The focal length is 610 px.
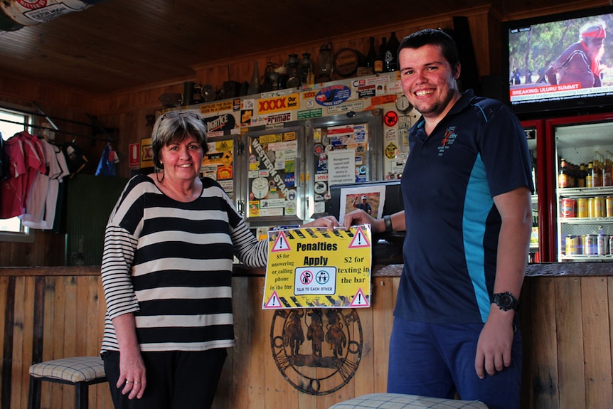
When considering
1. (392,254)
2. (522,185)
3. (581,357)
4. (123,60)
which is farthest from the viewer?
(123,60)

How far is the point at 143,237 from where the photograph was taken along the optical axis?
6.82 feet

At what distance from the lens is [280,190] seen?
18.4 feet

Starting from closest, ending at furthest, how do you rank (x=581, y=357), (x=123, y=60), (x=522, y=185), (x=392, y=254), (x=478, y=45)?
(x=522, y=185) < (x=581, y=357) < (x=392, y=254) < (x=478, y=45) < (x=123, y=60)

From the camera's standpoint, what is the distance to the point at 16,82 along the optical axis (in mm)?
7035

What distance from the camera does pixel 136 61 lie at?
21.4ft

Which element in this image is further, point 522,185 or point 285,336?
point 285,336

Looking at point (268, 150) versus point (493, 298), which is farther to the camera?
point (268, 150)

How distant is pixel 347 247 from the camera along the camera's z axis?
2.28 meters

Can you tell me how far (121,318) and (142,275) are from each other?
0.51 feet

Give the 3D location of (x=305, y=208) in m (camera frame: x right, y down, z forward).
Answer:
(-0.01, 0.04, 5.45)

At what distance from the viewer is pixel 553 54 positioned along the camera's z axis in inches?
173

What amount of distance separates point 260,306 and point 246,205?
334 cm

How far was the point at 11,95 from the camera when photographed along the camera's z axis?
6.96m

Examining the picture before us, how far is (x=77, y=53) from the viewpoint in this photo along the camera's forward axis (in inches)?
247

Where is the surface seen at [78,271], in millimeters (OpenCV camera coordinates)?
(-1134, 333, 3041)

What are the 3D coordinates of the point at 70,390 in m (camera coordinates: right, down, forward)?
(-1.23, 0.97, 3.19)

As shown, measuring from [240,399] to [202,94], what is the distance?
4.41 meters

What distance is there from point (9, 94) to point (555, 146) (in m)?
5.82

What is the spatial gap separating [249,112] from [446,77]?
4.30 meters

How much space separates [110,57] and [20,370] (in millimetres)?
3924

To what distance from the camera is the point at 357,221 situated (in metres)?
2.27

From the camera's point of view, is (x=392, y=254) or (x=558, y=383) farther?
(x=392, y=254)
